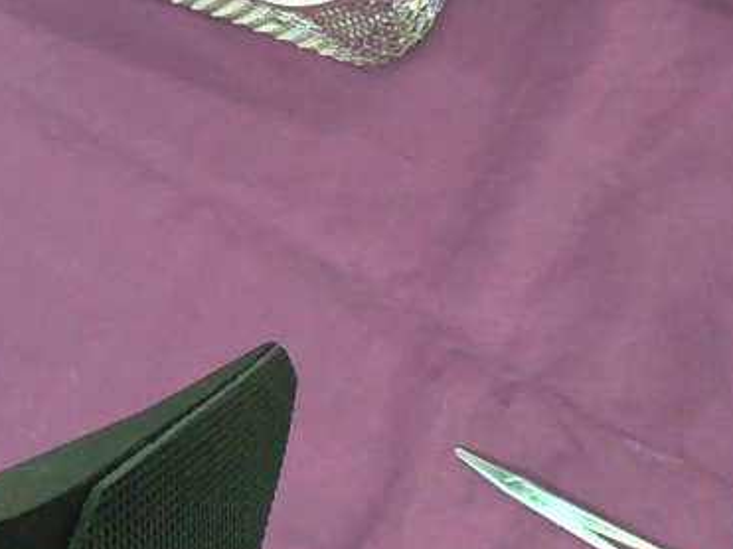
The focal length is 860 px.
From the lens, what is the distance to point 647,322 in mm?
275

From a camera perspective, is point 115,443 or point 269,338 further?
point 269,338

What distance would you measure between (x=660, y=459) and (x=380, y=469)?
0.317ft

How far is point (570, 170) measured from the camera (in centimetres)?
29.4

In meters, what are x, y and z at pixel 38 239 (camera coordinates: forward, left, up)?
(0.378, 0.129, 0.014)

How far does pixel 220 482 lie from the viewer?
12.1 cm

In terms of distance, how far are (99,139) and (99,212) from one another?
0.103ft

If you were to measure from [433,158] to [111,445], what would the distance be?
0.225 meters

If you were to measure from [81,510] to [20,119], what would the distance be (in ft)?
1.111

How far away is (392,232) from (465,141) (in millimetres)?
43

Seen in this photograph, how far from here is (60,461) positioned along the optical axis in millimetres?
102

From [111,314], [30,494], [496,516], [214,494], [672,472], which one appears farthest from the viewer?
[111,314]

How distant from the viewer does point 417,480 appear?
29.7 cm

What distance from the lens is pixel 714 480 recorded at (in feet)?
0.846

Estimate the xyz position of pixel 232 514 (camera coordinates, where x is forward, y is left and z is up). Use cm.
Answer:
(12.6, 1.8, -3.3)

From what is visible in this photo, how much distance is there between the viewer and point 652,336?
273 mm

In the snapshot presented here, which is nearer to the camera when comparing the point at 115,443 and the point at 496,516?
the point at 115,443

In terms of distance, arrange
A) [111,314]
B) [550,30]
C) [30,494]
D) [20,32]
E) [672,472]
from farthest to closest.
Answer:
[20,32], [111,314], [550,30], [672,472], [30,494]

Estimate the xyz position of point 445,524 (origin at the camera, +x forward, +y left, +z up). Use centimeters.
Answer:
(29.0, -2.7, -8.4)

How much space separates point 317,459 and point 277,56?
0.516 feet

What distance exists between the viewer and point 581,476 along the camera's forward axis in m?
0.275

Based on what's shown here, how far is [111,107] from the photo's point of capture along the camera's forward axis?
0.376m

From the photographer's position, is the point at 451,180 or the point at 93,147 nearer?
the point at 451,180
